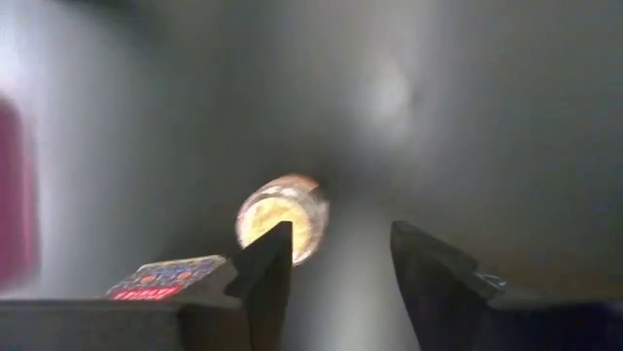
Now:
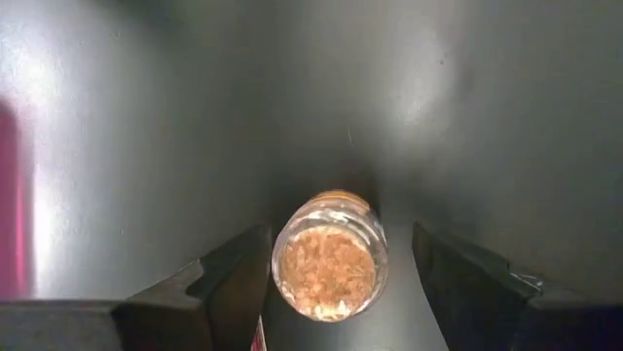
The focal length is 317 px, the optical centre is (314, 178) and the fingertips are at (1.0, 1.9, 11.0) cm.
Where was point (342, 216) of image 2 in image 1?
[291, 192]
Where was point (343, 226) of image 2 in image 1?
[290, 198]
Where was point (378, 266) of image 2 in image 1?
[314, 226]
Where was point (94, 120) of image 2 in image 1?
[88, 119]
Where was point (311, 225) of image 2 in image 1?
[266, 197]
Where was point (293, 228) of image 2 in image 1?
[253, 200]
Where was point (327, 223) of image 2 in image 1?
[278, 196]
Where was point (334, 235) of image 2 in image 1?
[282, 204]
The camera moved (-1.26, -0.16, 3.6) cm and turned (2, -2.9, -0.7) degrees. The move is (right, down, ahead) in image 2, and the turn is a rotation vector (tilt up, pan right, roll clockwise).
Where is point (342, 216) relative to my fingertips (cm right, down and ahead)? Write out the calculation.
In image 1: (291, 192)
Lens distortion: small
Corrected for the turn = (291, 192) rotated by (-2, 2.9, 0.7) degrees = (307, 203)
Shift in x = 307 - 342 = -35 px
Pixels from centre = 307 - 314 = -7 px
Depth = (focal length * move right - pixels from centre * move ahead) / shift = (317 * (-1.26) - (-7) * 3.6) / (-35) = (-399.42 - (-25.2)) / (-35) = -374.22 / (-35) = 10.7 cm
Right of the camera = (x - centre x) * depth / focal length = (342 - 314) * 10.7 / 317 = 0.9 cm
Down from the camera = (y - centre y) * depth / focal length = (216 - 178) * 10.7 / 317 = 1.3 cm
Offset = (right, down, depth) - fingertips = (0.9, 1.3, 10.7) - (1.0, 1.9, 11.0) = (-0.1, -0.6, -0.3) cm
Between the fingers? yes
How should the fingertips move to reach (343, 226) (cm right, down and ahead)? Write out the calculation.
In image 1: (290, 198)
Lens distortion: small
Corrected for the turn = (290, 198) rotated by (-2, 2.9, 0.7) degrees = (306, 209)
Shift in x = 306 - 343 = -37 px
Pixels from centre = 306 - 314 = -8 px
Depth = (focal length * move right - pixels from centre * move ahead) / shift = (317 * (-1.26) - (-8) * 3.6) / (-37) = (-399.42 - (-28.8)) / (-37) = -370.62 / (-37) = 10.0 cm
Right of the camera = (x - centre x) * depth / focal length = (343 - 314) * 10.0 / 317 = 0.9 cm
Down from the camera = (y - centre y) * depth / focal length = (226 - 178) * 10.0 / 317 = 1.5 cm
Offset = (right, down, depth) - fingertips = (0.9, 1.5, 10.0) - (1.0, 1.9, 11.0) = (-0.1, -0.4, -1.0) cm
Between the fingers? yes
